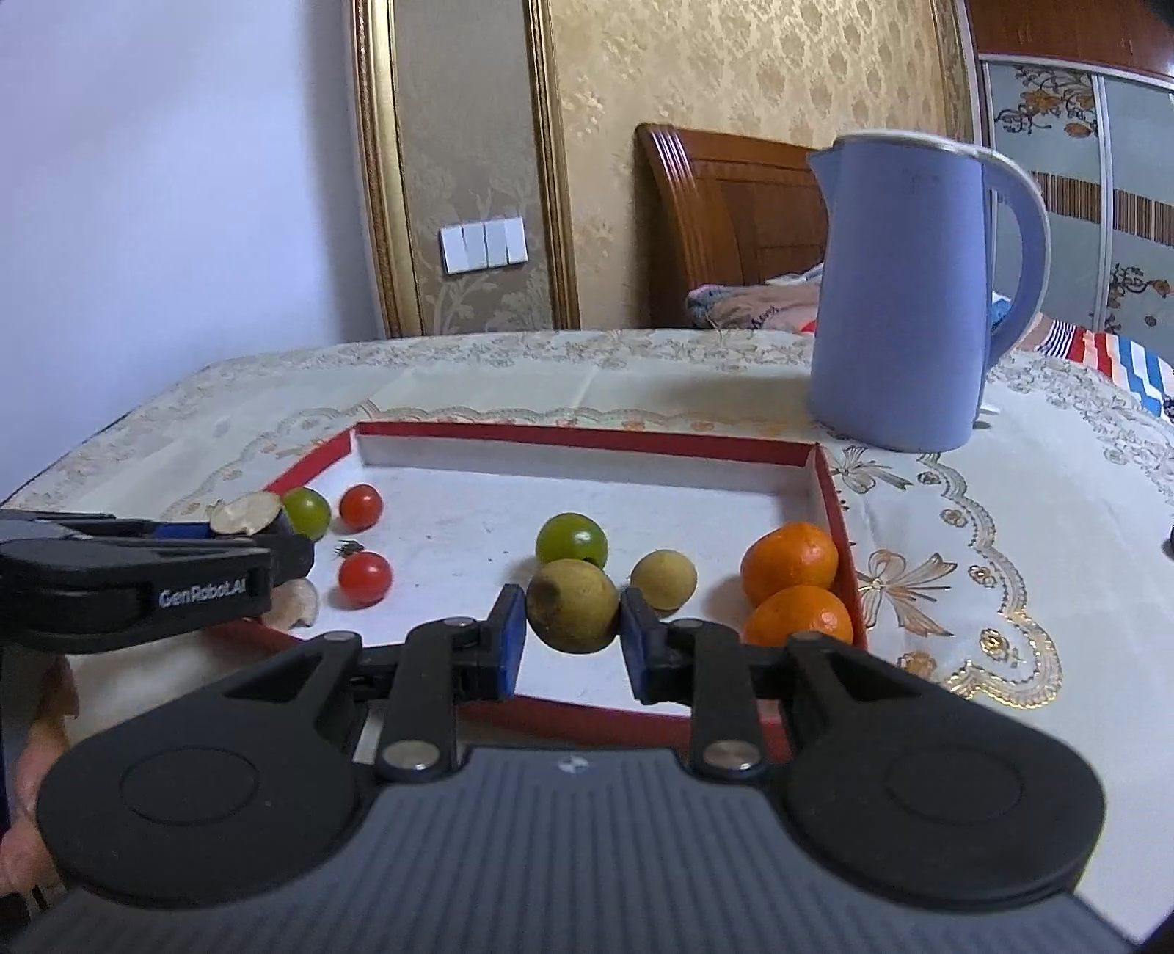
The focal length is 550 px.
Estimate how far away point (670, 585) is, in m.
0.228
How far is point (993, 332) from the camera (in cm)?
34.0
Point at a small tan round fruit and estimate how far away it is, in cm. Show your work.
Pixel: (572, 601)
Edges: (572, 559), (572, 652)
Span in pixels = 652 − 559 = 93 px
Real span ≈ 2.4 cm
Distance = focal length × real span ÷ span in pixels = 550 × 2.4 ÷ 93 = 14.2 cm
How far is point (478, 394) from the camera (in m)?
0.504
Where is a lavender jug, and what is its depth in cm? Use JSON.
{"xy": [907, 349], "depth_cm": 32.9}
